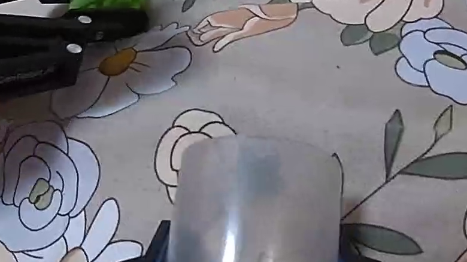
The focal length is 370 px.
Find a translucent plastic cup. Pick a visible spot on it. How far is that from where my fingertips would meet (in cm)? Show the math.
Where the fingertips would meet: pixel (255, 240), depth ≈ 12.9 cm
Translucent plastic cup: pixel (254, 256), depth ≈ 8.2 cm
Ahead = object depth - fingertip depth = 8.2 - 12.9 = -4.7 cm
Right of the fingertips ≈ -0.1 cm
Down from the fingertips ≈ -0.9 cm
Straight-line distance = sqrt(ahead^2 + right^2 + down^2) = sqrt((-4.7)^2 + (-0.1)^2 + (-0.9)^2) = 4.8 cm
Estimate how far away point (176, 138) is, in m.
0.140
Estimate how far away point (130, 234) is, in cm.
12.5
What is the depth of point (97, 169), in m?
0.139
